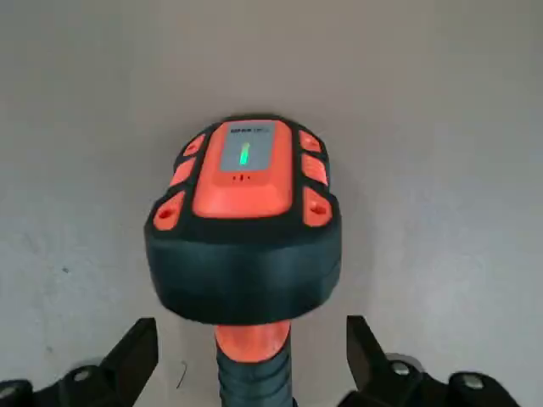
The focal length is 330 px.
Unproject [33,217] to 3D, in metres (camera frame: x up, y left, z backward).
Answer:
(-0.007, 0.138, -0.187)

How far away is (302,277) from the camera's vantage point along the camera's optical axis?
10.2 centimetres

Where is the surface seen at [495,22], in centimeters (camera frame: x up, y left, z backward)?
(9.1, -11.1, -16.3)

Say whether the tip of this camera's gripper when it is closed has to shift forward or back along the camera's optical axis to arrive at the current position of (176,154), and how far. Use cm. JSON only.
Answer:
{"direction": "forward", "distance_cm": 2.3}

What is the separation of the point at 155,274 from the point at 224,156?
0.051m

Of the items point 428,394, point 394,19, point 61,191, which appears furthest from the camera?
point 61,191

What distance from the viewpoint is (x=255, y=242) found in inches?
3.87

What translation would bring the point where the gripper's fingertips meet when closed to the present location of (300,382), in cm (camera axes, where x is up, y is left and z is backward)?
(-5.8, -2.6, -5.1)

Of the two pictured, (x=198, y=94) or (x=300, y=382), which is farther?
(x=300, y=382)

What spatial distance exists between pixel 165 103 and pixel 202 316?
0.118 meters

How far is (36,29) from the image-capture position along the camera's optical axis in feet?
0.548

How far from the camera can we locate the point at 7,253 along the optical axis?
19.2 centimetres

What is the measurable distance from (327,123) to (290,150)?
48 mm

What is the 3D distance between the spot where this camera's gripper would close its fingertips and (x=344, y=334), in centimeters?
7.2

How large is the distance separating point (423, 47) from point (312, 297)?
0.461ft

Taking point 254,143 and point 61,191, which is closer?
point 254,143

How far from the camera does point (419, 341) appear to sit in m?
0.199

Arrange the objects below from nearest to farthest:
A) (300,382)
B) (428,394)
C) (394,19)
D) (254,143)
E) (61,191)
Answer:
(428,394), (254,143), (394,19), (61,191), (300,382)

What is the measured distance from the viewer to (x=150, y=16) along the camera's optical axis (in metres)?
0.165

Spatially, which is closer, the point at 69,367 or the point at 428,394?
the point at 428,394

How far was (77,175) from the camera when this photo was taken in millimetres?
182

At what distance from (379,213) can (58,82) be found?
187 mm

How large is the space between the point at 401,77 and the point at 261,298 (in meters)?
0.136

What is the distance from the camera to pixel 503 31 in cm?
16.3

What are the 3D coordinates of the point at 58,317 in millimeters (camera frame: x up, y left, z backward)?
(-69, 132, -201)

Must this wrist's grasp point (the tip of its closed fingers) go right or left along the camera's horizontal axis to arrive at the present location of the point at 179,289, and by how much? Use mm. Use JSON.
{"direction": "left", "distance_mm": 21}

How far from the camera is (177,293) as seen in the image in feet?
0.338
